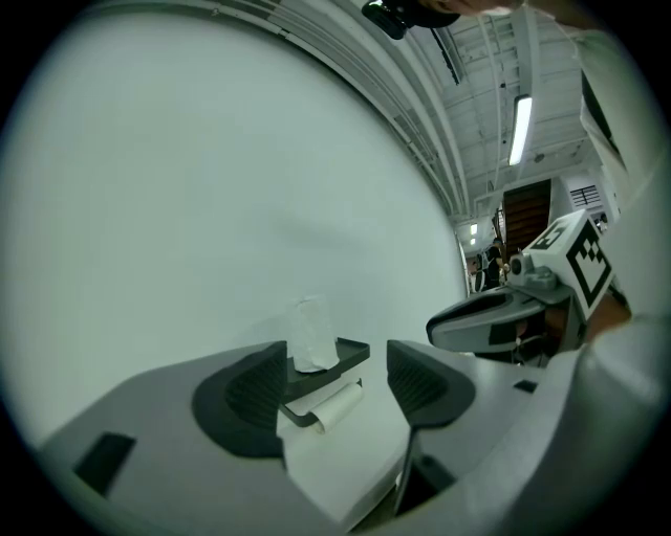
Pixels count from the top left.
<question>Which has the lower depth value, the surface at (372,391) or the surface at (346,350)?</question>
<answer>surface at (346,350)</answer>
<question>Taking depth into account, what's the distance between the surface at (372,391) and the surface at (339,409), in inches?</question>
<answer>10.1</answer>
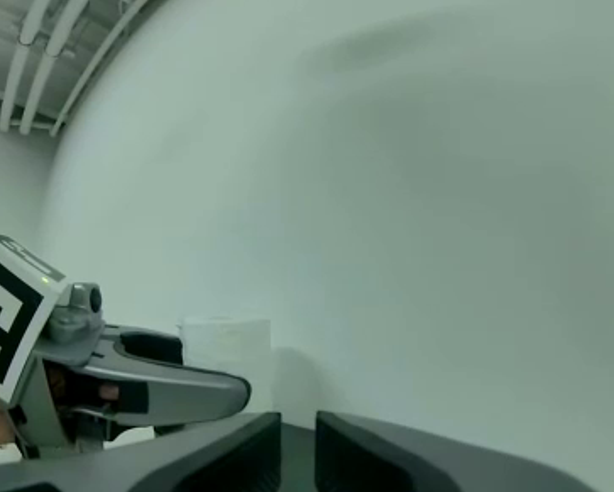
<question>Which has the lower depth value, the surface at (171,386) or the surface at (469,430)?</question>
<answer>surface at (171,386)</answer>
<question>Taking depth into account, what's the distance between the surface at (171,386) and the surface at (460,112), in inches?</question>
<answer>11.6</answer>
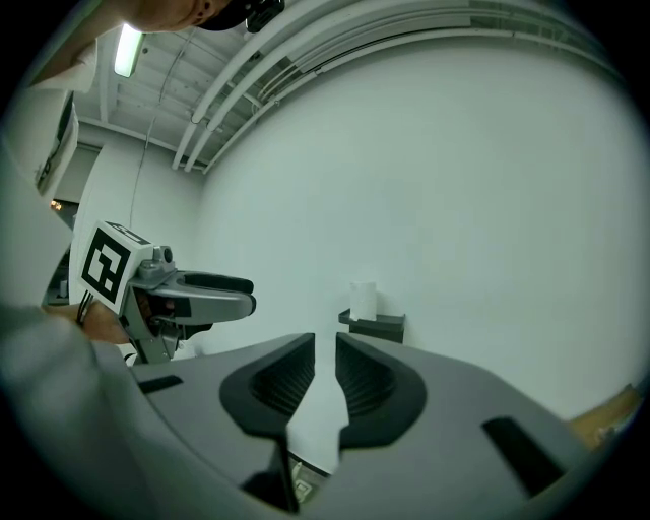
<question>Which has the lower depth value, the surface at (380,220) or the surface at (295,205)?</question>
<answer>surface at (380,220)</answer>
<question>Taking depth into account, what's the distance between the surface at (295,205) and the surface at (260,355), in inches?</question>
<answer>25.5</answer>
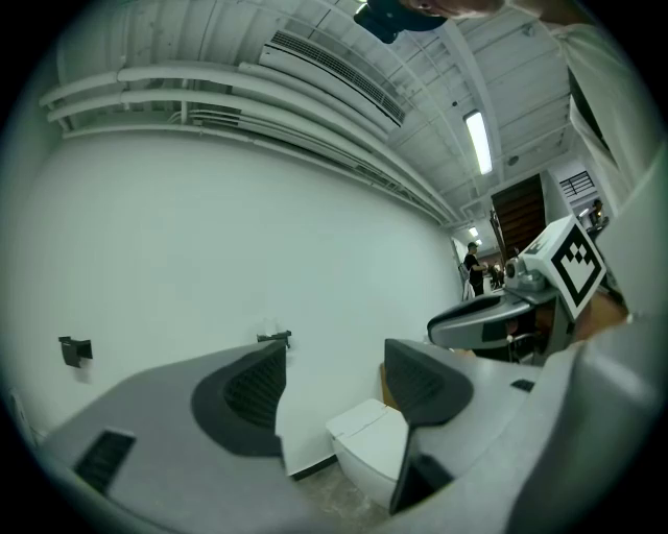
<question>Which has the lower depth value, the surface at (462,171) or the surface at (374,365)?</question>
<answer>surface at (374,365)</answer>
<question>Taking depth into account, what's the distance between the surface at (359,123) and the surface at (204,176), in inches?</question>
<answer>47.8</answer>
